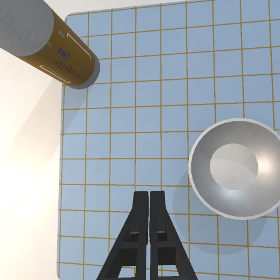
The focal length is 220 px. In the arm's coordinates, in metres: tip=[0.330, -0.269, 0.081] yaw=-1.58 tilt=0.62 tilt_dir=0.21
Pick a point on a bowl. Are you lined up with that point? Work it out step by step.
Bowl: pixel (241, 169)
Going straight down, the gripper lands at: (172, 175)
Offset right in the picture ~ 0.080 m
Offset up in the picture ~ 0.006 m
Picture right, in the arm's axes = (cos(yaw), sin(yaw)) = (cos(-1.58), sin(-1.58)) = (-0.009, -1.000)
Picture up, in the arm's axes = (-sin(yaw), cos(yaw)) = (1.000, -0.009)
Move = offset right * picture right + offset up * picture up = 0.080 * (-0.009, -1.000) + 0.006 * (1.000, -0.009) = (0.005, -0.080) m
Target = tip + move = (0.330, -0.269) + (0.005, -0.080) = (0.335, -0.349) m
Length of the move = sqrt(0.005**2 + (-0.080)**2) = 0.080 m
Lined up (within 0.02 m)? 0.080 >= 0.02, so no
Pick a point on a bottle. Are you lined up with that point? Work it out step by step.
Bottle: pixel (38, 39)
Going straight down, the gripper lands at: (172, 175)
Offset right in the picture ~ -0.099 m
Offset up in the picture ~ 0.124 m
Picture right, in the arm's axes = (cos(yaw), sin(yaw)) = (cos(-1.58), sin(-1.58)) = (-0.009, -1.000)
Picture up, in the arm's axes = (-sin(yaw), cos(yaw)) = (1.000, -0.009)
Move = offset right * picture right + offset up * picture up = -0.099 * (-0.009, -1.000) + 0.124 * (1.000, -0.009) = (0.125, 0.098) m
Target = tip + move = (0.330, -0.269) + (0.125, 0.098) = (0.455, -0.171) m
Length of the move = sqrt(0.125**2 + 0.098**2) = 0.159 m
Lined up (within 0.02 m)? 0.159 >= 0.02, so no
